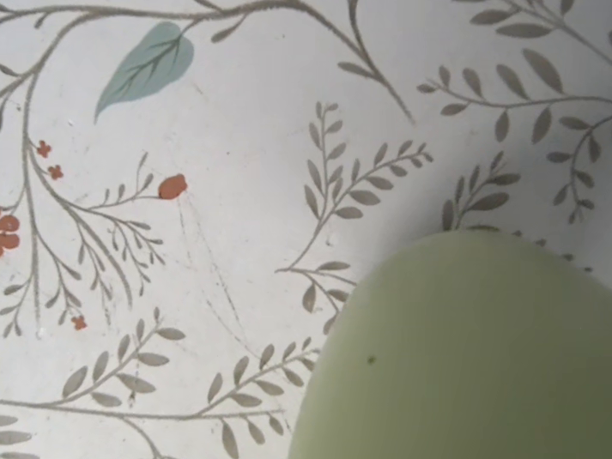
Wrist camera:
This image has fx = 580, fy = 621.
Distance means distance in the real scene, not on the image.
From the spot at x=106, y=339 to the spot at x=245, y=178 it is 2.3 inches.
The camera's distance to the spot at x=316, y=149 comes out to 6.4 inches.
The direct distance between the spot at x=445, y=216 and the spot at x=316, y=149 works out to 1.6 inches.
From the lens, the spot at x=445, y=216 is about 6.4 inches away.
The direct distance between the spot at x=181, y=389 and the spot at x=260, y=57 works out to 3.6 inches.
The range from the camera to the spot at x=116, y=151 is 6.3 inches.
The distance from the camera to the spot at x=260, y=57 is 6.4 inches.
